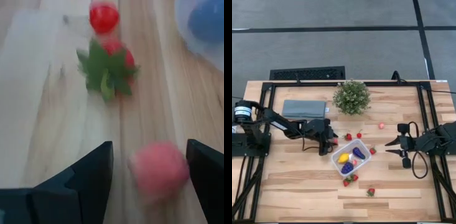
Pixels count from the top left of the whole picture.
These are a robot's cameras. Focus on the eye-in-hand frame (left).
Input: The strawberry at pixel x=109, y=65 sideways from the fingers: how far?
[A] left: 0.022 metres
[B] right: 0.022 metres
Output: A
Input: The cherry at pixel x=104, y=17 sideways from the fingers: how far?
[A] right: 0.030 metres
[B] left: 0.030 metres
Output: B
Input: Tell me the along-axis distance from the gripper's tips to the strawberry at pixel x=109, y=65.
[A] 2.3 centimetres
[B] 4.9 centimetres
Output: A
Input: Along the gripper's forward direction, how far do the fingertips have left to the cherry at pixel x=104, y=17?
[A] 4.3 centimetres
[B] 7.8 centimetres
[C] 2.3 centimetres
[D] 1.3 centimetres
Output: B
